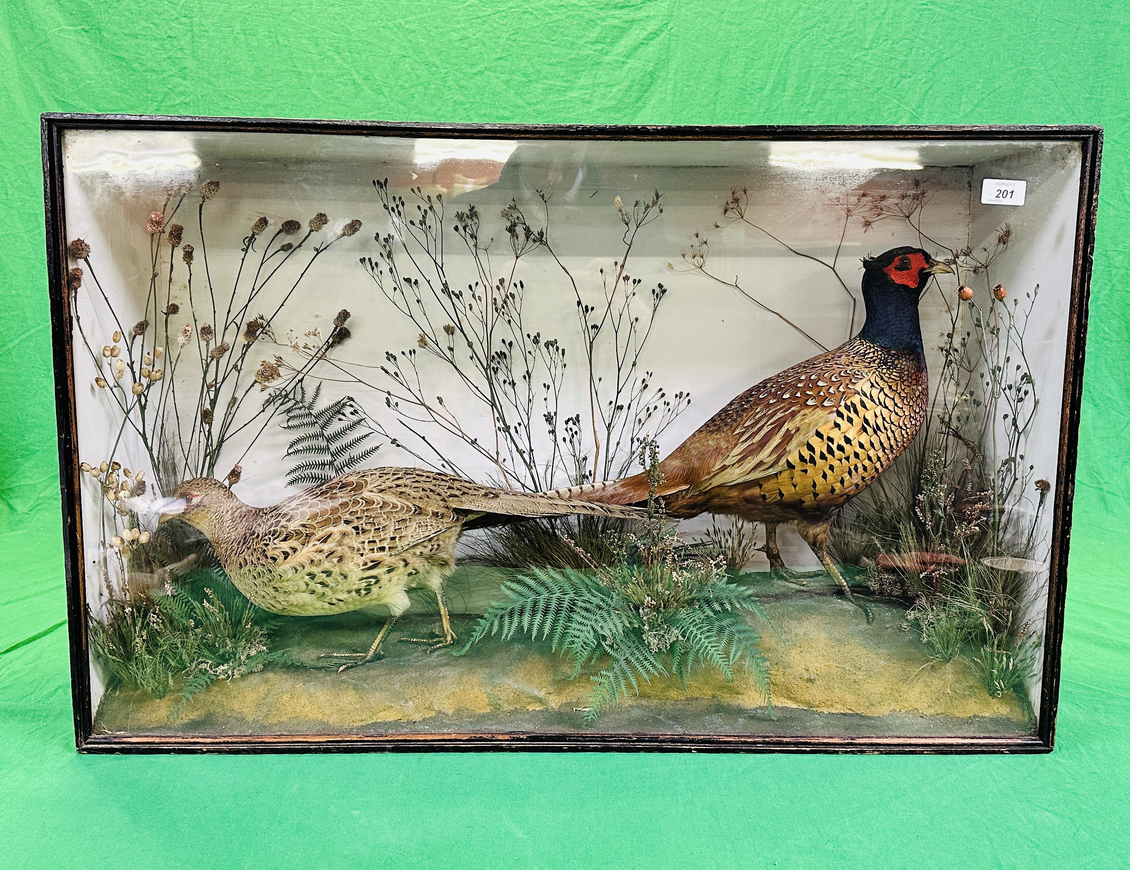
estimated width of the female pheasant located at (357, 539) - 184 millimetres
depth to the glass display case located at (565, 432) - 1075 millimetres
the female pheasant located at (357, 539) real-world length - 471 millimetres
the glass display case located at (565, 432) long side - 1005 millimetres
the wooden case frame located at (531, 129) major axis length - 973 millimetres
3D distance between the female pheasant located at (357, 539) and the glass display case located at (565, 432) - 234 millimetres
